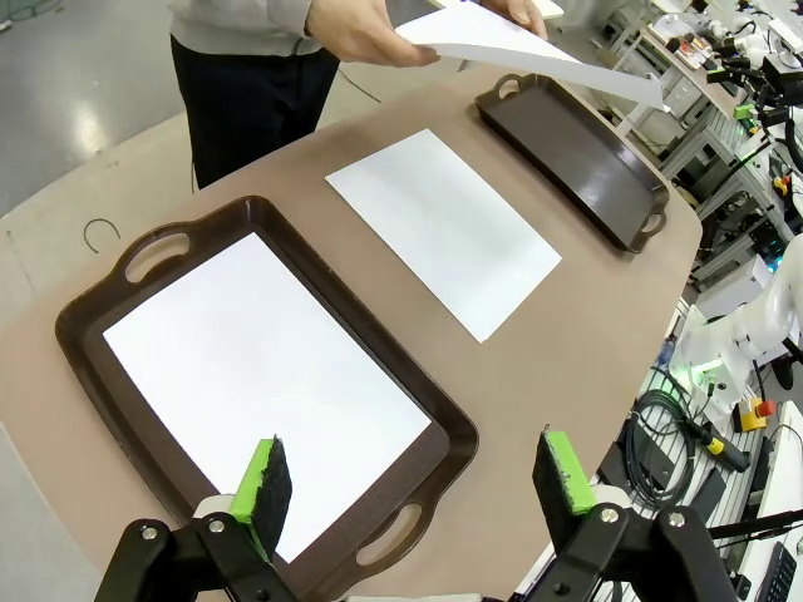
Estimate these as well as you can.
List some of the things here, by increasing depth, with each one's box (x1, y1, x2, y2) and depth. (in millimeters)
- brown plastic tray: [55, 197, 478, 601]; 461 mm
- brown plastic tray: [476, 75, 669, 253]; 809 mm

